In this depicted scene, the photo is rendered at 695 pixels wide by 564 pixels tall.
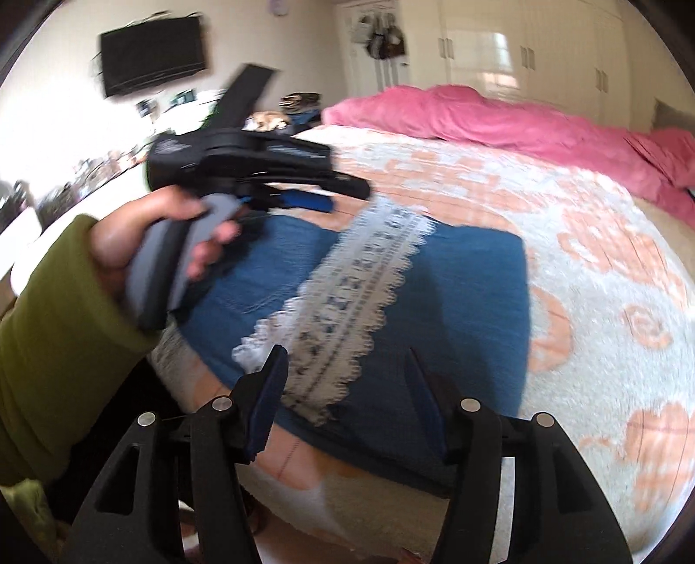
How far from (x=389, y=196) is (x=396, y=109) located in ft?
1.876

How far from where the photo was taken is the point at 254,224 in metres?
0.287

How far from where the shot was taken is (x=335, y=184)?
0.632 feet

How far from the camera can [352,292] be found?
187mm

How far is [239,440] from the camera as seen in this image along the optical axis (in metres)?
0.062

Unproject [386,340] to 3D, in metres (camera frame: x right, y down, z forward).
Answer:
(0.024, 0.036, 0.161)

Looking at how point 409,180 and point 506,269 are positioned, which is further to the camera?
point 409,180

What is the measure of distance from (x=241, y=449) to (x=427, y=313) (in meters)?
0.139

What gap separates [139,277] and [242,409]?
0.432 ft

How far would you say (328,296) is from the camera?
0.612 feet

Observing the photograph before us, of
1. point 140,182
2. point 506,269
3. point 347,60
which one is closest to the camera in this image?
point 506,269

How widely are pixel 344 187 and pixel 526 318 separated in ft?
0.549

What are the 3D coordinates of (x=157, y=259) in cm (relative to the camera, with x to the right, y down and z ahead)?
(-12.6, -1.6, 14.5)

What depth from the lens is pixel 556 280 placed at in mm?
198

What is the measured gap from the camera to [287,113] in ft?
6.590

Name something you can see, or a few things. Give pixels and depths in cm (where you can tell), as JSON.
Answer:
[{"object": "fleecy peach-and-white blanket", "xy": [611, 242]}, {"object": "pants", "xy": [458, 278], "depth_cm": 18.8}, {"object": "scalloped white lace strip", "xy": [348, 278]}]

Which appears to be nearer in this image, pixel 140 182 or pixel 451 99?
pixel 451 99

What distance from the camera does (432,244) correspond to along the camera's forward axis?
8.81 inches
